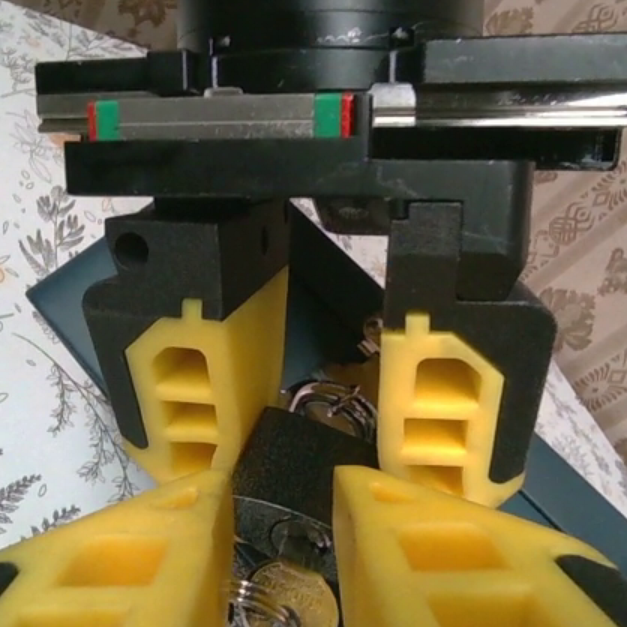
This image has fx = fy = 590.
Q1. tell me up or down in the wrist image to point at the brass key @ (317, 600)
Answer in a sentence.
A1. In my own camera frame, to point at the brass key @ (317, 600) I have to go down.

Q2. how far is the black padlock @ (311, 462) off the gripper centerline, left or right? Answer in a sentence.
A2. For the fingers to line up with the black padlock @ (311, 462), the hand should shift 0.5 cm to the right.

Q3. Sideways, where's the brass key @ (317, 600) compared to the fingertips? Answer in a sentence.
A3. The left/right displacement of the brass key @ (317, 600) relative to the tool tip is 0.6 cm to the right.

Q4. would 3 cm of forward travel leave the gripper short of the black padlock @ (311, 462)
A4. No

